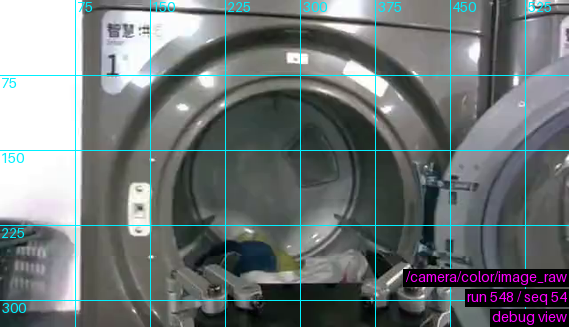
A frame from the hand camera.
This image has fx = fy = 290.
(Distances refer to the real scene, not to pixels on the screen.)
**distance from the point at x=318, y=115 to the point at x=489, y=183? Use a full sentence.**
The real-world distance between the point at x=318, y=115 and the point at x=489, y=183 is approximately 14.9 cm.

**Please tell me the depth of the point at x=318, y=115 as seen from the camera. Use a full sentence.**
Judging by eye, the point at x=318, y=115 is 28.5 cm from the camera.

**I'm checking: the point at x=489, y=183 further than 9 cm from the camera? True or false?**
True

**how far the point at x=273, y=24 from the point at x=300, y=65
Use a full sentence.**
The distance from the point at x=273, y=24 to the point at x=300, y=65 is 4.0 cm.

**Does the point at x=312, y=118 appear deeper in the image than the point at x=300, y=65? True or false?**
True

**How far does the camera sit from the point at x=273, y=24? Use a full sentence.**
Seen from the camera, the point at x=273, y=24 lies at a depth of 23.9 cm.

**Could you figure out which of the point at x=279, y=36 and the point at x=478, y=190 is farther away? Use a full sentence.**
Of the point at x=279, y=36 and the point at x=478, y=190, the one farther from the camera is the point at x=279, y=36.

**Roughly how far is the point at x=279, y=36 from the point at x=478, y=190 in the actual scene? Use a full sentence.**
The distance of the point at x=279, y=36 from the point at x=478, y=190 is about 19.0 cm.

